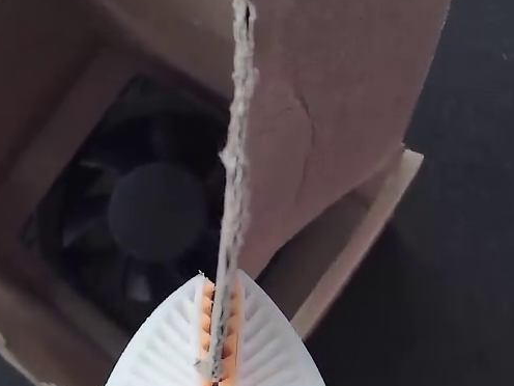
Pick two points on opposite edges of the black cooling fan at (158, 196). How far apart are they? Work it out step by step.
True size ≈ 10.4 cm
Edges: (87, 295), (220, 111)
Apparent size = sqrt((220 - 87)^2 + (295 - 111)^2) = 227 px
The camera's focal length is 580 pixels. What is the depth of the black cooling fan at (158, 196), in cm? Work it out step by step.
Distance = focal length * true size / apparent size = 580 * 10.4 / 227 = 26.6 cm
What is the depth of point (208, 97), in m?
0.260
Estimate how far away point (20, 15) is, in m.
0.222
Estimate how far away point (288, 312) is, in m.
0.238
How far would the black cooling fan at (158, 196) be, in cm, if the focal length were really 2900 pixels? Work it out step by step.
Distance = focal length * true size / apparent size = 2900 * 10.4 / 227 = 132.9 cm
